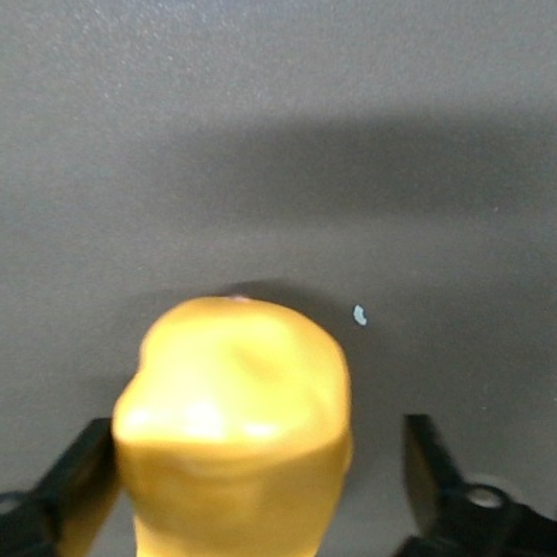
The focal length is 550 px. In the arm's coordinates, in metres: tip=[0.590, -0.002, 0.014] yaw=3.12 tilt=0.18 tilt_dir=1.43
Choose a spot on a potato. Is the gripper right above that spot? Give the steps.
Potato: pixel (235, 436)
Spot straight below the gripper: (264, 457)
Gap right in the picture ≈ -0.003 m
Gap up in the picture ≈ 0.032 m
Picture right, in the arm's axes = (cos(yaw), sin(yaw)) = (cos(3.12), sin(3.12)) = (-1.000, 0.022)
Picture up, in the arm's axes = (-sin(yaw), cos(yaw)) = (-0.022, -1.000)
Move = gap right × picture right + gap up × picture up = -0.003 × (-1.000, 0.022) + 0.032 × (-0.022, -1.000) = (0.002, -0.032) m
New position = tip + move = (0.590, -0.002) + (0.002, -0.032) = (0.592, -0.034) m
Distance to move = √(0.002² + (-0.032)²) = 0.032 m
Lined up (within 0.02 m)? 0.032 ≥ 0.02, so no
